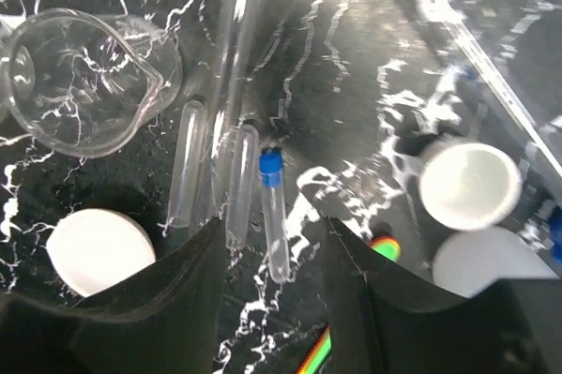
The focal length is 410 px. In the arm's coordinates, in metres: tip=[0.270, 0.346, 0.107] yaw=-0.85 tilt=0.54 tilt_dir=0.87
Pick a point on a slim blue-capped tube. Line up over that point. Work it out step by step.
Slim blue-capped tube: at (271, 166)
Going straight down, the gripper lands at: (276, 151)
Gap right in the picture: about -0.002 m
Gap up in the picture: about -0.006 m
Picture right, in the arm's axes = (cos(yaw), sin(yaw)) = (cos(-0.85), sin(-0.85)) = (0.660, -0.751)
Picture up, in the arm's axes = (-sin(yaw), cos(yaw)) = (0.751, 0.660)
Move = gap right * picture right + gap up * picture up = -0.002 * (0.660, -0.751) + (-0.006) * (0.751, 0.660) = (-0.006, -0.002) m
New position = tip + move = (0.270, 0.346) + (-0.006, -0.002) = (0.264, 0.344) m
Length of the move = sqrt((-0.006)^2 + (-0.002)^2) = 0.006 m
Already lined up (within 0.02 m)? 0.006 < 0.02, so yes
